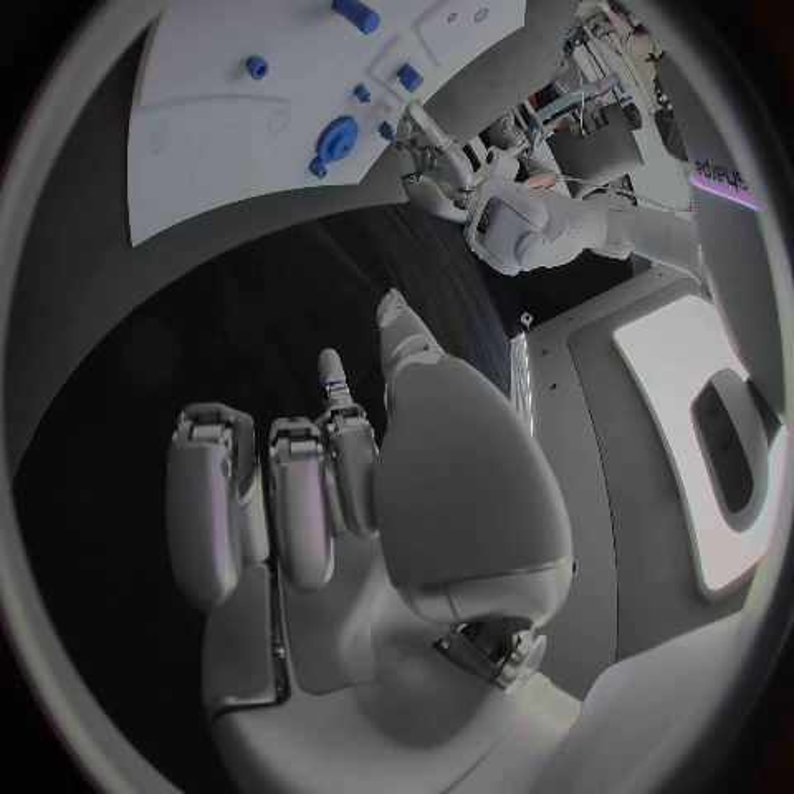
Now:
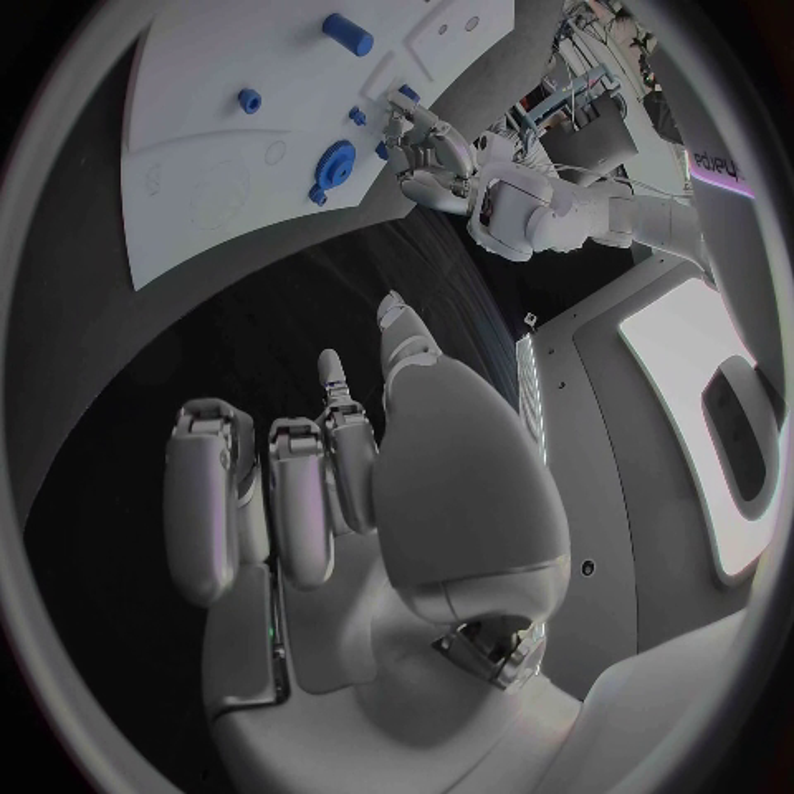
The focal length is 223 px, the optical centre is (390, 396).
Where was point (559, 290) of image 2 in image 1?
[557, 292]
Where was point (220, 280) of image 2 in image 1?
[217, 244]
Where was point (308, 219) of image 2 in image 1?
[307, 191]
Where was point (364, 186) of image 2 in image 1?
[365, 164]
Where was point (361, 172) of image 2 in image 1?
[363, 150]
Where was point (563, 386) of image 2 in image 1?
[554, 387]
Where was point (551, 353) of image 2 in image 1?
[545, 354]
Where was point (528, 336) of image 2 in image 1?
[523, 335]
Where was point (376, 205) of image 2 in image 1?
[376, 186]
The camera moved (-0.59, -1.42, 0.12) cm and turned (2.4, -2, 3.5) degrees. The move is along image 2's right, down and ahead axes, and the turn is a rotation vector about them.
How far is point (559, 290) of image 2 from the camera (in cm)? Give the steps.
Match in image 1: (557, 292)
Lens distortion: too large to triangulate
Depth ≈ 220.1 cm
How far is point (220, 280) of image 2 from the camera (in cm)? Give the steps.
Match in image 1: (217, 244)
Lens distortion: too large to triangulate
Depth ≈ 22.7 cm
